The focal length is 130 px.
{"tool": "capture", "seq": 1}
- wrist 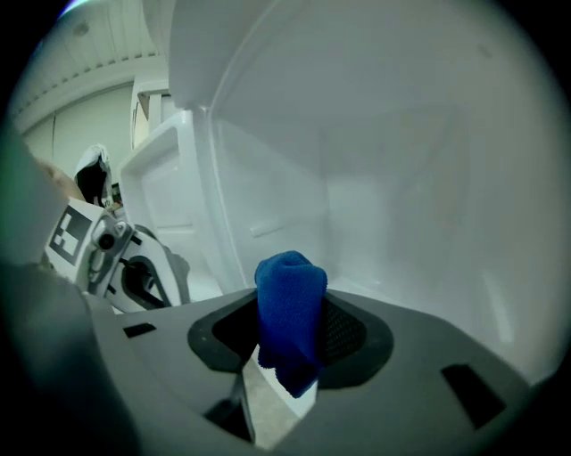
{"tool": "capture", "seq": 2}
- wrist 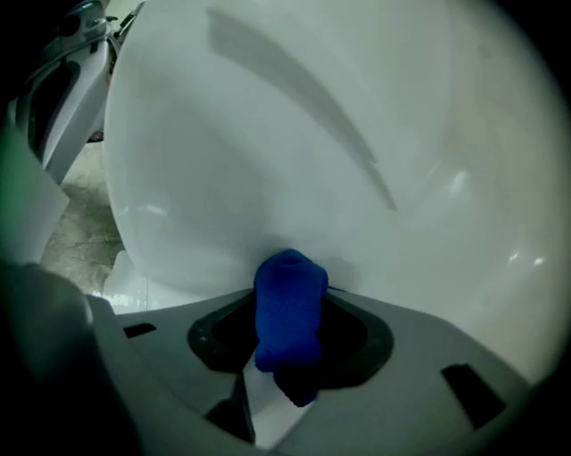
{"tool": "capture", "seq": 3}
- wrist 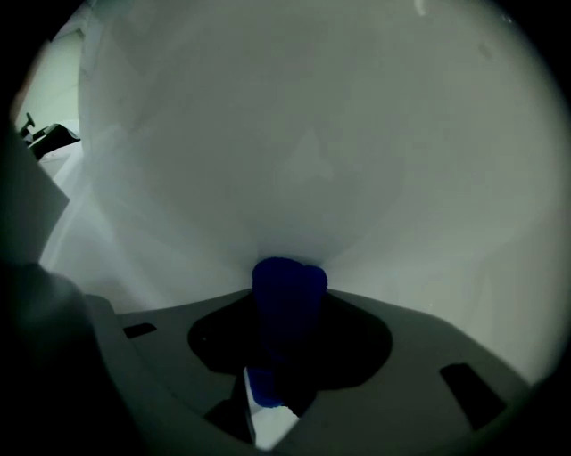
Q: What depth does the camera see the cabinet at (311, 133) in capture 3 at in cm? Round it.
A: 7 centimeters
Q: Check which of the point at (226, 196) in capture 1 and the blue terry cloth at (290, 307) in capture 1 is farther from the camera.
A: the point at (226, 196) in capture 1
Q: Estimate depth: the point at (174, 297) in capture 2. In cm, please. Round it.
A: 7 centimeters
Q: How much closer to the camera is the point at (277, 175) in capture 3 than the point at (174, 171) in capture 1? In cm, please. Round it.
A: 11 centimeters
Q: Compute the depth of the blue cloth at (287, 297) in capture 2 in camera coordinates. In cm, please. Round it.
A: 8 centimeters
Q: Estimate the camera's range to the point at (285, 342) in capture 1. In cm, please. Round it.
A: 7 centimeters
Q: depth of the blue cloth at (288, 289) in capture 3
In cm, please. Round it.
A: 8 centimeters
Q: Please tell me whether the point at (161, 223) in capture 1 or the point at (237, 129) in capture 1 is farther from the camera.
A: the point at (161, 223) in capture 1
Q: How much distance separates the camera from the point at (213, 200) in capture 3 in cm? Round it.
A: 8 centimeters
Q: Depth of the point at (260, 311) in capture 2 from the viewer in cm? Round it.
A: 7 centimeters
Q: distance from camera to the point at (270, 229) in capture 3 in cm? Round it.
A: 8 centimeters
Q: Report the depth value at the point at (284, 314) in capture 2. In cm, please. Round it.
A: 7 centimeters
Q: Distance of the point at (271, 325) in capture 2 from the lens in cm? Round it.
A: 7 centimeters
